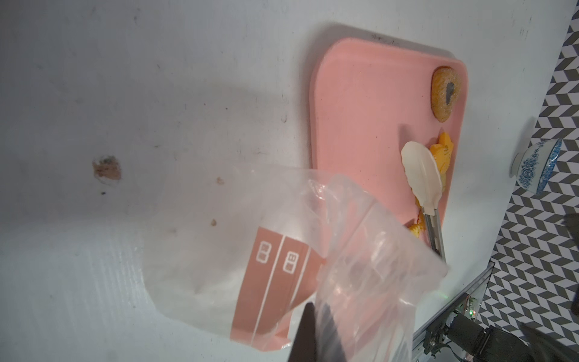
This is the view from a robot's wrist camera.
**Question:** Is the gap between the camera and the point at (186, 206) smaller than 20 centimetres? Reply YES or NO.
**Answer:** YES

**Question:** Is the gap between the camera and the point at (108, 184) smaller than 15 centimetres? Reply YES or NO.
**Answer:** YES

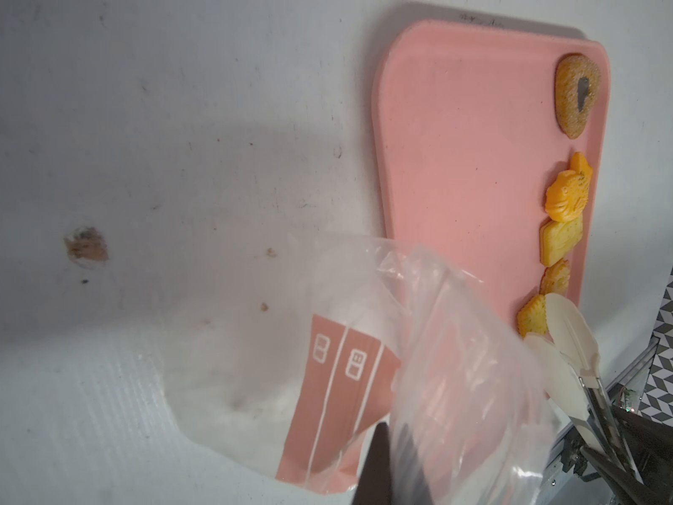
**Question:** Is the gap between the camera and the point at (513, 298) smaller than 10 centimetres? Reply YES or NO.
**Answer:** NO

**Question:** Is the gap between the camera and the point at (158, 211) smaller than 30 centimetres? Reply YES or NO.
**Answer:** YES

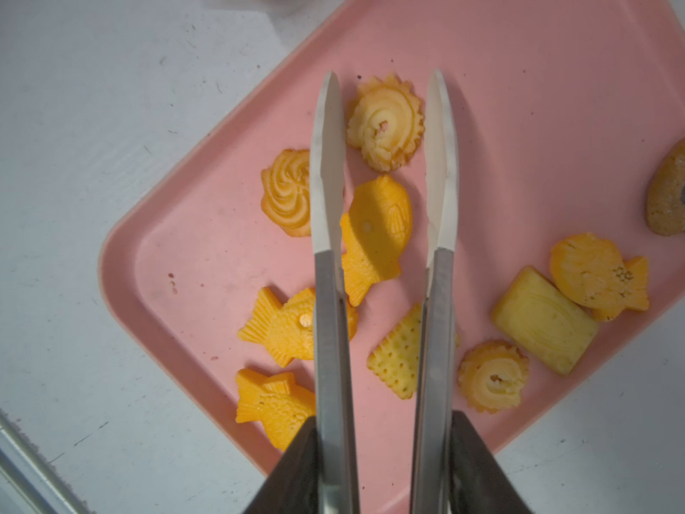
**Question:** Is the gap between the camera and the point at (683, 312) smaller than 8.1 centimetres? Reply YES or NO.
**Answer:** NO

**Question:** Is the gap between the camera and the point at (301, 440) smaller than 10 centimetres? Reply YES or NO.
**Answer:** YES

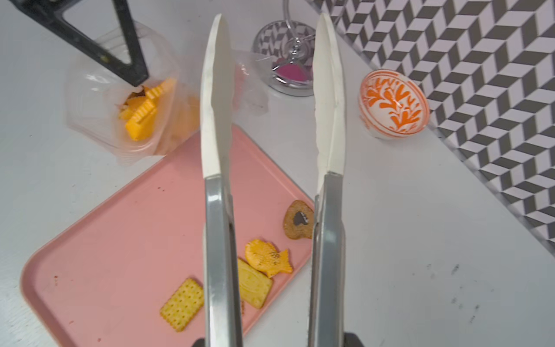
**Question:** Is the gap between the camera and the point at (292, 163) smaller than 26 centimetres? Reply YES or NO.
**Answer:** NO

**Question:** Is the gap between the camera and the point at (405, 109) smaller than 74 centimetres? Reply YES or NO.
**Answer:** YES

